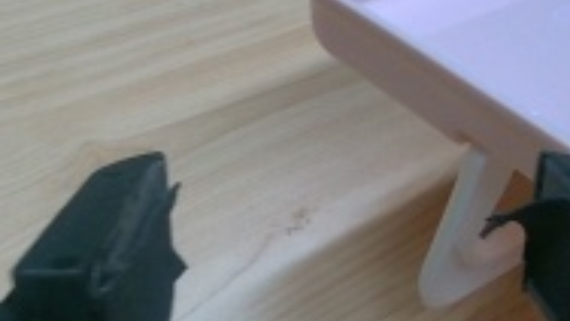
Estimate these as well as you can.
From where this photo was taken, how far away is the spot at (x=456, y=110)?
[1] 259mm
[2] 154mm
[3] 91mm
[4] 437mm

[2] 154mm

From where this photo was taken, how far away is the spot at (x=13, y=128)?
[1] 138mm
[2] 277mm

[2] 277mm

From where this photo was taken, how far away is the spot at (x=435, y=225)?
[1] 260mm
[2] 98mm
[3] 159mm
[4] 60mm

[1] 260mm

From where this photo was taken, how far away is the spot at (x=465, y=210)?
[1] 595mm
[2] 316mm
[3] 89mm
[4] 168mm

[4] 168mm

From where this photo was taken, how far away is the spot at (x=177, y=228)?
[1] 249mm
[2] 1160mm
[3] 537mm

[1] 249mm

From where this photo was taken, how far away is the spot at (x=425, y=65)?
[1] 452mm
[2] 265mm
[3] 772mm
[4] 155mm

[4] 155mm

